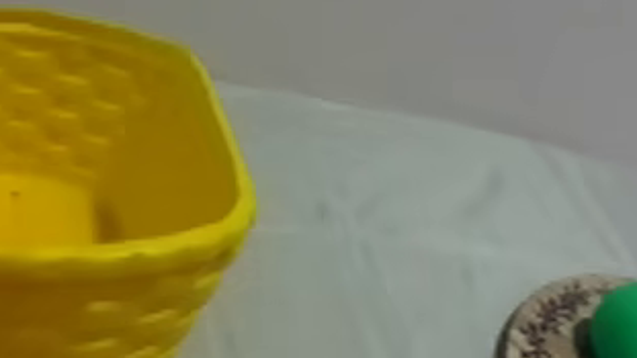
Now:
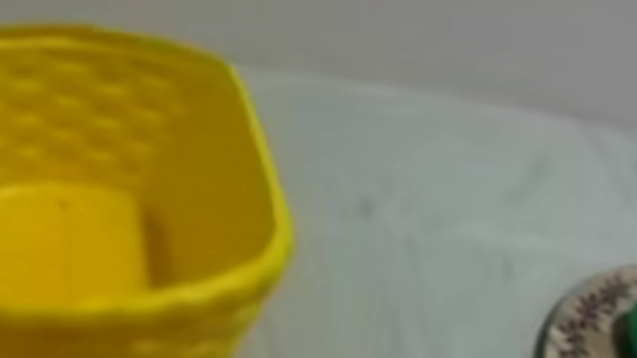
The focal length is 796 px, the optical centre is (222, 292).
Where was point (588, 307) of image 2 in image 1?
[548, 312]
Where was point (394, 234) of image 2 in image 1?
[350, 237]
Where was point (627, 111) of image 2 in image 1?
[581, 135]
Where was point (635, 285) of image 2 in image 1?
[594, 293]
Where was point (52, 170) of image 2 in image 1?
[5, 161]
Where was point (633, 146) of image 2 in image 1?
[587, 169]
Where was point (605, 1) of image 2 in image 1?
[560, 23]
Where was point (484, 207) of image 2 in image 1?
[440, 217]
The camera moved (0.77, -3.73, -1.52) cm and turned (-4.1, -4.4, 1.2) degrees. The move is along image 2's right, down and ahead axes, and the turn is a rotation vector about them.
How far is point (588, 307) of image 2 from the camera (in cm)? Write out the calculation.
In image 1: (548, 312)
Lens distortion: too large to triangulate
Depth ≈ 50.5 cm
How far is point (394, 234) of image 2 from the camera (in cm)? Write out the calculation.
In image 1: (350, 237)
Lens distortion: small
With the camera's turn undone = (350, 237) rotated by (4.1, 4.4, -1.2) degrees = (413, 175)
Shift in y = 175 - 234 = -59 px
Pixels from centre = 175 - 292 = -117 px
Depth = (focal length * move down - pixels from centre * move ahead) / shift = (796 * (-3.73) - (-117) * (-1.52)) / (-59) = (-2969.08 - 177.84) / (-59) = -3146.92 / (-59) = 53.3 cm
